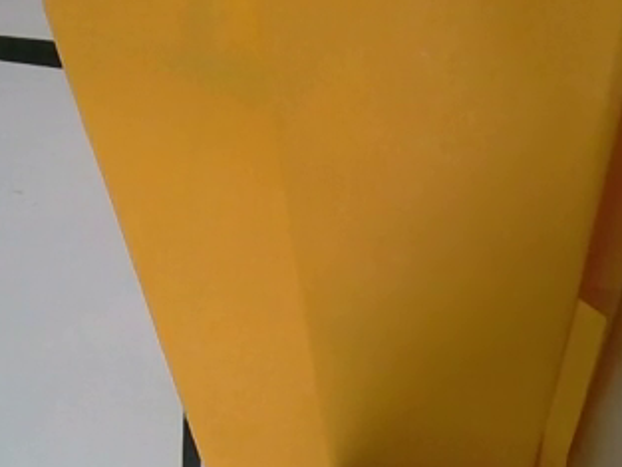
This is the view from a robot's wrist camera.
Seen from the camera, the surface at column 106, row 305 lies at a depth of 12.2 centimetres.
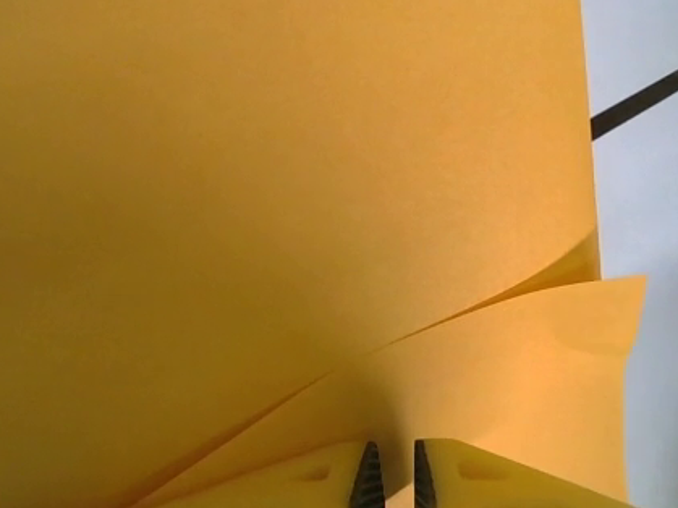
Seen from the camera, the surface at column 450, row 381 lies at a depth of 10.2 centimetres.
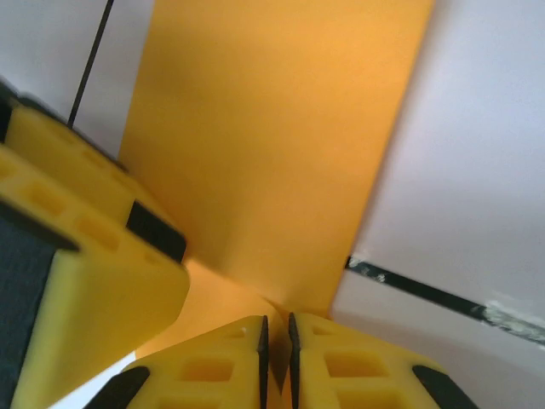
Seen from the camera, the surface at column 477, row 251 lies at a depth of 8.3 centimetres.
